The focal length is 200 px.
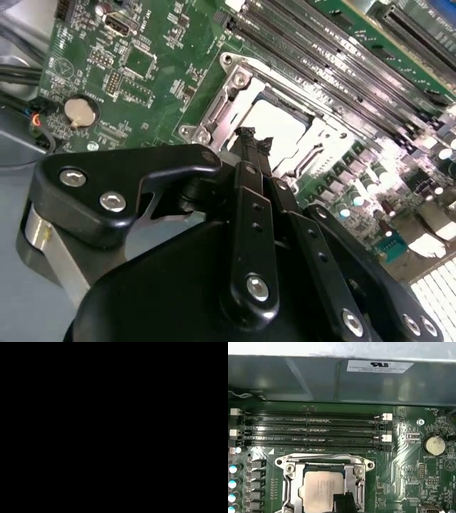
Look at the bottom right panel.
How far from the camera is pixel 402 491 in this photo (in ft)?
0.677

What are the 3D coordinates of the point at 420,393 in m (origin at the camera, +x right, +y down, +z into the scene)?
(0.061, -0.026, 0.154)

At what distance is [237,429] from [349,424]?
109mm

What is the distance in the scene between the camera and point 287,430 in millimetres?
200

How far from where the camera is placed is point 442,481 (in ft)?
0.687

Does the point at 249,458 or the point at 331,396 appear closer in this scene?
the point at 331,396

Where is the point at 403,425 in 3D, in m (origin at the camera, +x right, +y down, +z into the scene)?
(0.064, -0.003, 0.208)

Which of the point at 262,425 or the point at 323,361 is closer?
the point at 323,361

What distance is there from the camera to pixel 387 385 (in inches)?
5.21

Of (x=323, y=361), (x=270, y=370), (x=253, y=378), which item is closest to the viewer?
(x=323, y=361)

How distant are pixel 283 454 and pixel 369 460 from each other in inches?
3.51

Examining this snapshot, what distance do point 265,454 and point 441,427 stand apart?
187mm

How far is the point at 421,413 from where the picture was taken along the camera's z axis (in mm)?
209

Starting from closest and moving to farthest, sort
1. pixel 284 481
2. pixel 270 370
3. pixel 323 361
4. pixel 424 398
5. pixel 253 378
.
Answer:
pixel 323 361
pixel 270 370
pixel 253 378
pixel 424 398
pixel 284 481

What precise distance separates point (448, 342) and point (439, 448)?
16.9cm

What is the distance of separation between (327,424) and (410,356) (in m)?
0.150

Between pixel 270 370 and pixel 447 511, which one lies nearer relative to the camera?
pixel 270 370

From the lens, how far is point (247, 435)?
0.634 feet

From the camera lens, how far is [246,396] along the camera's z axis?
18.2 centimetres

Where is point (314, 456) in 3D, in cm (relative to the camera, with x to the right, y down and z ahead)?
(-2.8, 3.0, 19.7)

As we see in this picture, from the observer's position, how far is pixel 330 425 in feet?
0.661

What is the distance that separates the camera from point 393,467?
0.206 meters

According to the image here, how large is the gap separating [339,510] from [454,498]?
0.476 ft
